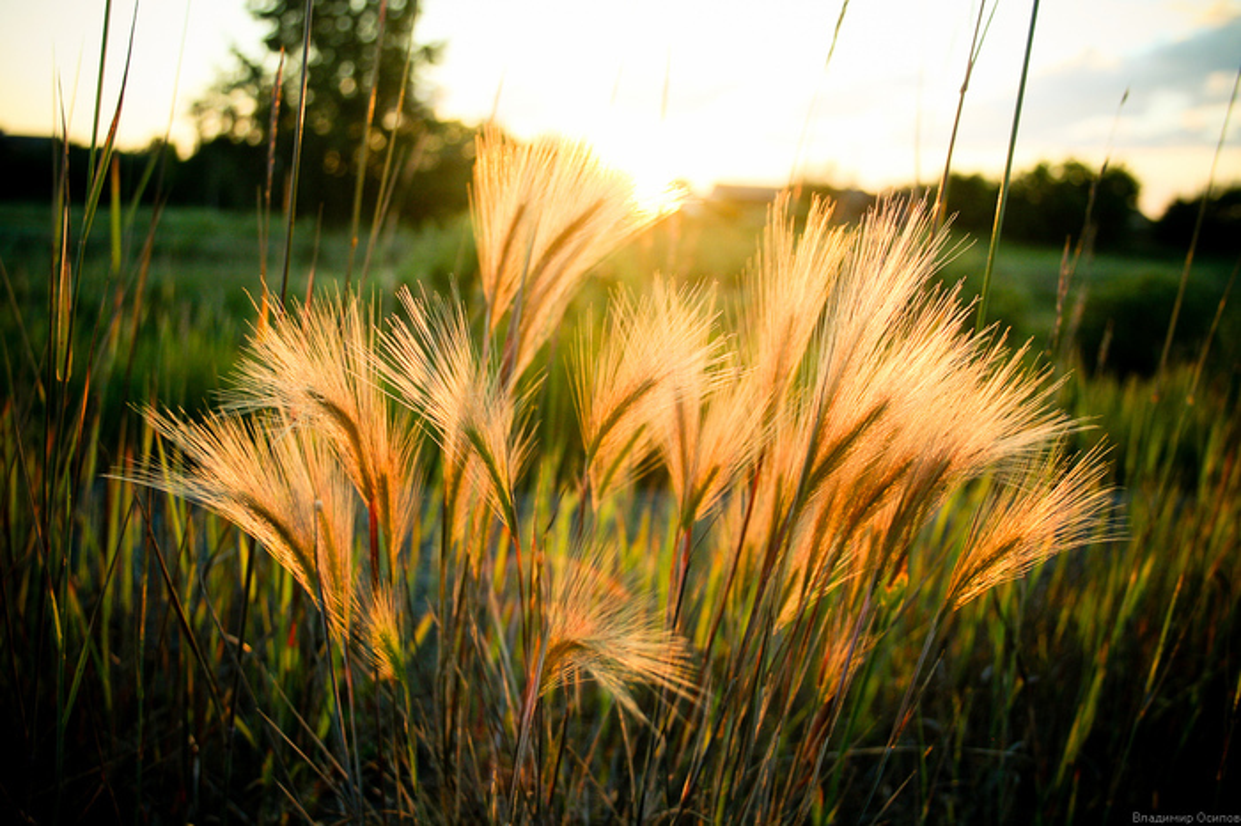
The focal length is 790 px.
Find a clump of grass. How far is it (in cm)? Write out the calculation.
Position in the image: (734, 467)
Edge pixels: (132, 474), (1103, 467)
Size in pixels = √((1103 − 132)² + (474 − 467)²) = 971 px
True size ≈ 42.0 cm
Distance from the camera = focal length × true size ÷ size in pixels = 790 × 42.0 ÷ 971 = 34.2 cm
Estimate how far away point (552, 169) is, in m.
0.35
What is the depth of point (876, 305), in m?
0.32
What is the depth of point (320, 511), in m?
0.33
